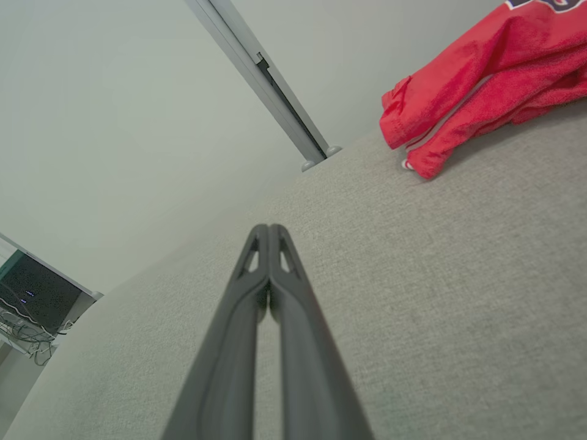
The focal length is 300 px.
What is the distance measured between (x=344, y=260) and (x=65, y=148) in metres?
0.83

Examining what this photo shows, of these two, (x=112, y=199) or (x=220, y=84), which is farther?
(x=112, y=199)

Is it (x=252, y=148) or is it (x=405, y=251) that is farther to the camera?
(x=252, y=148)

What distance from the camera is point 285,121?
687 mm

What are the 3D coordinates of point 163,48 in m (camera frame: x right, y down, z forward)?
(-0.269, -0.355, 0.590)

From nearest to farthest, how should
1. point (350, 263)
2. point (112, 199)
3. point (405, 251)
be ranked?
point (405, 251) < point (350, 263) < point (112, 199)

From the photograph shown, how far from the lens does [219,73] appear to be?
62.2cm

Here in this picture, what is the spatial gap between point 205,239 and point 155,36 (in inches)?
17.22

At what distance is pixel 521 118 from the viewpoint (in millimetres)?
244

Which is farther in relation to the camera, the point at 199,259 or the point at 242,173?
the point at 242,173

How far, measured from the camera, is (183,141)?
71.6 cm

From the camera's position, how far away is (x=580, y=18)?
204 millimetres

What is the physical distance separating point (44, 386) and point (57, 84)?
63.3 centimetres

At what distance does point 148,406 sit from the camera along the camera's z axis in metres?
0.27

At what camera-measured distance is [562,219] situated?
18.3cm

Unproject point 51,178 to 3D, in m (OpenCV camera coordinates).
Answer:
(-0.690, -0.118, 0.793)

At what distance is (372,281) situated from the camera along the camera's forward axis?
0.23 m

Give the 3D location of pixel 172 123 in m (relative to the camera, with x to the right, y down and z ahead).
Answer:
(-0.288, -0.232, 0.689)

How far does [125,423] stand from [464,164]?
39.3 centimetres

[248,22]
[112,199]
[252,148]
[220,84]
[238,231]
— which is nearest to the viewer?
[238,231]

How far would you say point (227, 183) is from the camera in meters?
0.79

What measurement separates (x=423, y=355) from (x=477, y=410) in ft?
0.11

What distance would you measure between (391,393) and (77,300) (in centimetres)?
237.1
